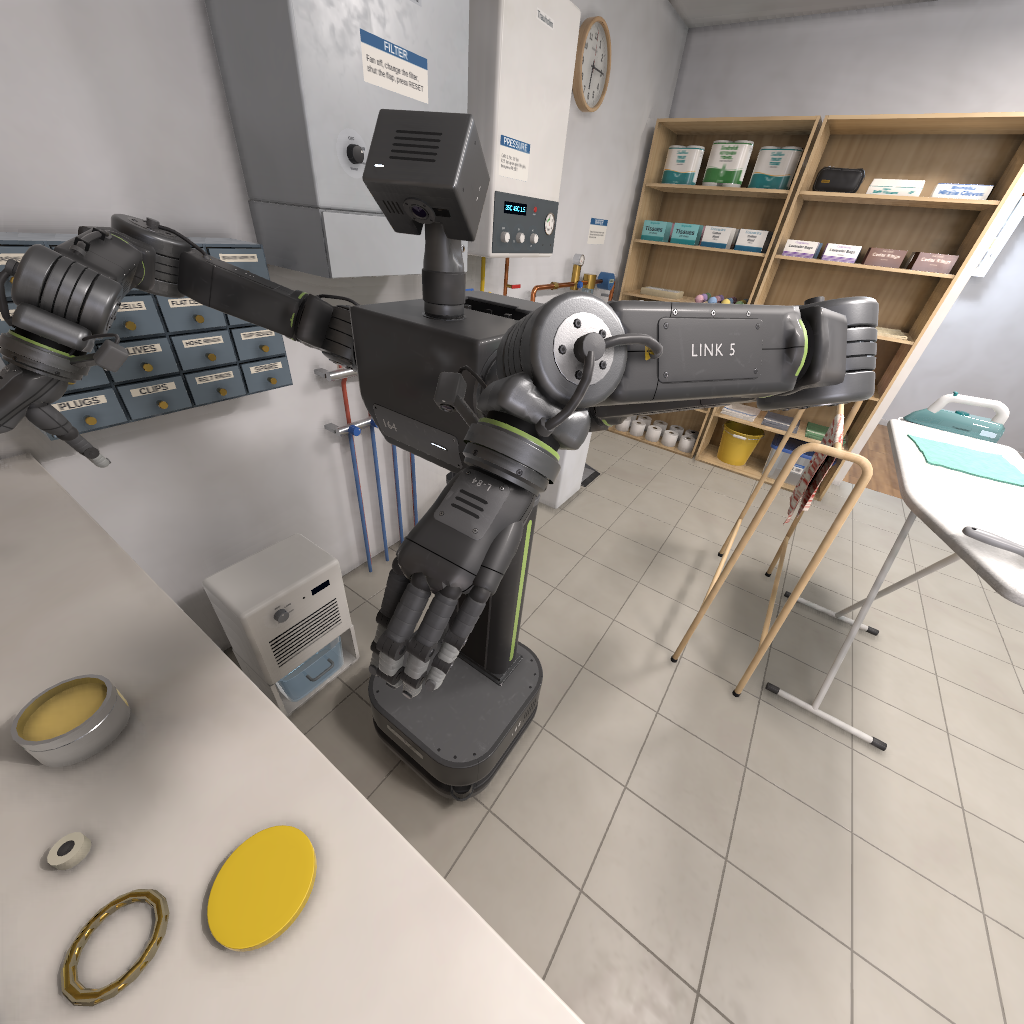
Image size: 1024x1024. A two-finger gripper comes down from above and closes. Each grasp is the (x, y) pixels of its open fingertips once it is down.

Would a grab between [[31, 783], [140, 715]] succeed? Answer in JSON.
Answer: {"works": false, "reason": "slips"}

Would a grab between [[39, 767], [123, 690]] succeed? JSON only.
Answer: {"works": true}

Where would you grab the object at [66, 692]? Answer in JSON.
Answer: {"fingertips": [[29, 762], [129, 694]]}

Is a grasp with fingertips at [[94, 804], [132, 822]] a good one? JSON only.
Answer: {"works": false, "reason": "misses"}

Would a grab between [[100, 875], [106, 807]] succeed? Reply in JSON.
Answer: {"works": false, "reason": "slips"}

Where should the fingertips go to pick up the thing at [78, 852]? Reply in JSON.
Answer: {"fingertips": [[42, 884], [102, 825]]}

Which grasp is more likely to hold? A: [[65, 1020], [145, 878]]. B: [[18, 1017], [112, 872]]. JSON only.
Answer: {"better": "A", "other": "slips"}

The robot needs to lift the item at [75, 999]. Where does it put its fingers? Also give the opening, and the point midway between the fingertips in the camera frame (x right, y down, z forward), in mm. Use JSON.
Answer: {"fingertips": [[78, 1021], [153, 878]], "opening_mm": 83, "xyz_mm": [-325, 358, 345]}

